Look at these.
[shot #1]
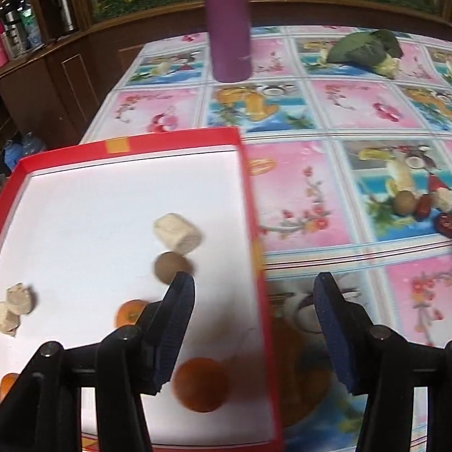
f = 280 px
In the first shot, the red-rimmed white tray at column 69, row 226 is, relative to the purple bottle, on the left.
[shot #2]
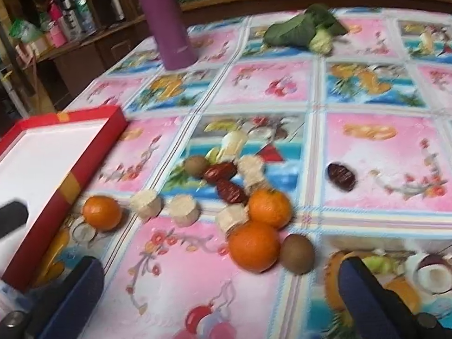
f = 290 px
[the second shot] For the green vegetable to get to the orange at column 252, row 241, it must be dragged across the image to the left.
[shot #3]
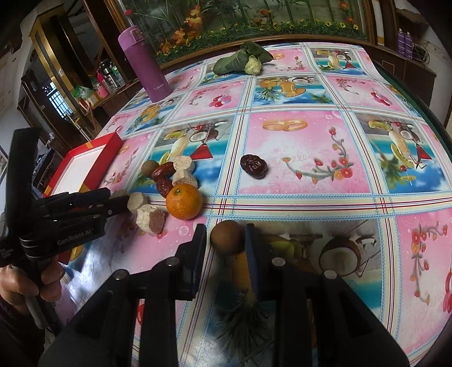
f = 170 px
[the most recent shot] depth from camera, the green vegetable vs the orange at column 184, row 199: farther
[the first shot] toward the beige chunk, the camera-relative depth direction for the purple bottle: closer
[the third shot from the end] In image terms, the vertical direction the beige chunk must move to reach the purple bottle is up.
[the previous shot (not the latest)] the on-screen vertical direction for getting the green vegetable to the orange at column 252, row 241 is down
